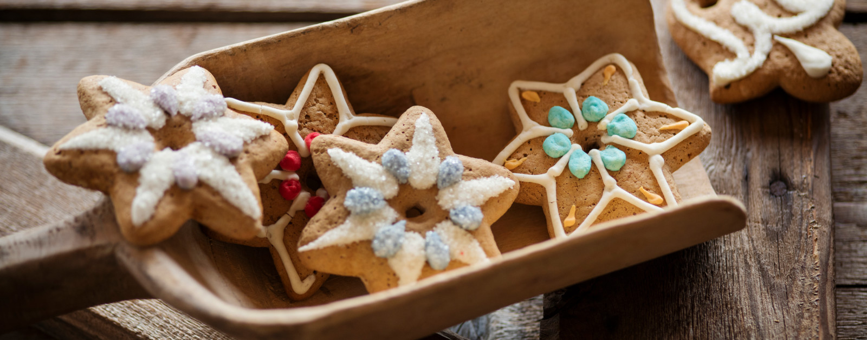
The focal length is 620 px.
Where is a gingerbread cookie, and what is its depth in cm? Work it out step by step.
Pixel: (169, 156)
Opposite edges: (72, 132), (264, 175)
Size in the image = sqrt((264 - 72)^2 + (175 - 132)^2) = 197 px
Actual size ≈ 7.2 cm
Depth = focal length * actual size / size in the image = 620 * 7.2 / 197 = 22.7 cm
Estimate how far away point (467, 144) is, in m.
0.32
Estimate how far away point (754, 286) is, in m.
0.28
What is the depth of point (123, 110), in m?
0.23
